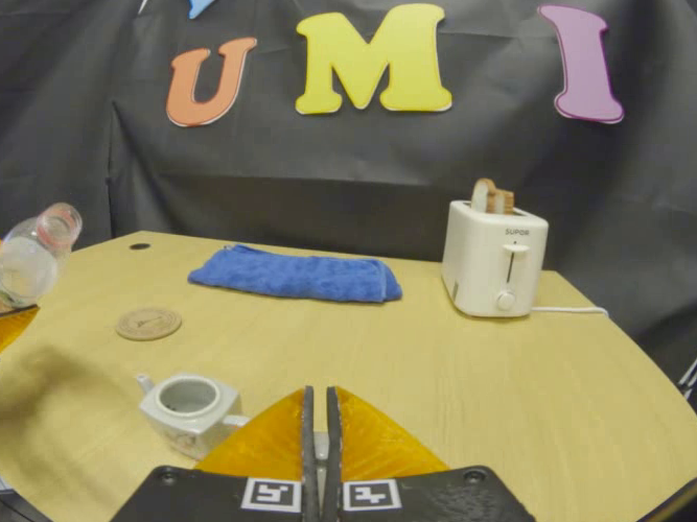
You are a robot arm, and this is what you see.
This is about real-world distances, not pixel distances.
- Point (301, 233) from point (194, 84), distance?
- 24.5 inches.
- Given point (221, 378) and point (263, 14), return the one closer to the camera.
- Point (221, 378).
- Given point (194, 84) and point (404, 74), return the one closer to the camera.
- Point (404, 74).
